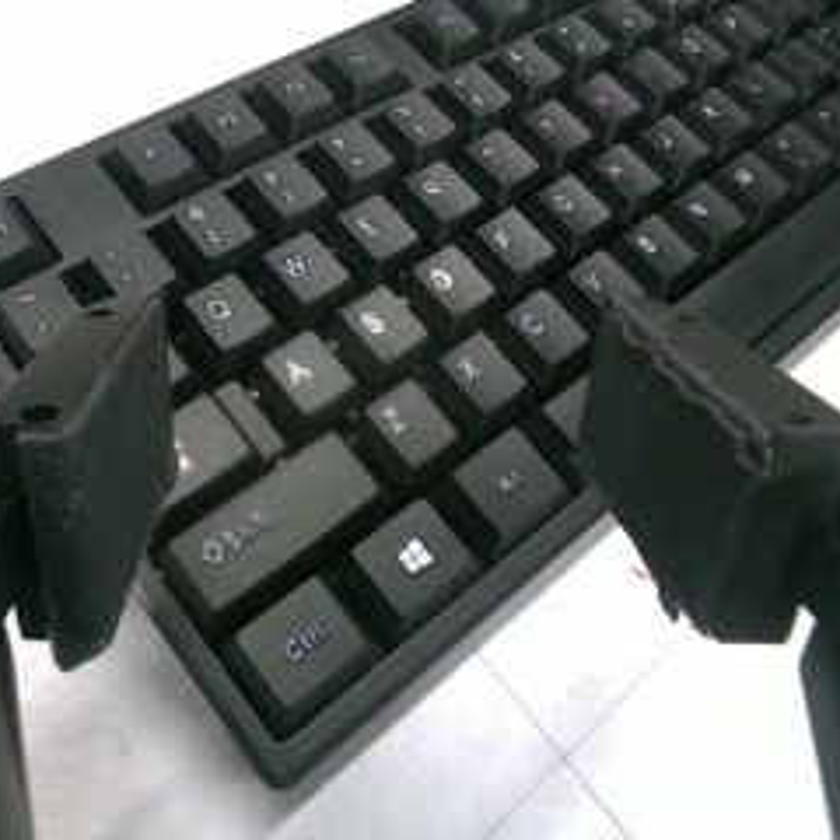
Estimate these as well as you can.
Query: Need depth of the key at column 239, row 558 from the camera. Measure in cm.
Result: 12.6cm.
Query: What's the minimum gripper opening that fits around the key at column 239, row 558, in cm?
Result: 1.7cm.
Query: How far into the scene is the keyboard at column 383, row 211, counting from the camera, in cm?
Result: 16.1cm.
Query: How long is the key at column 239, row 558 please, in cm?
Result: 3.8cm.
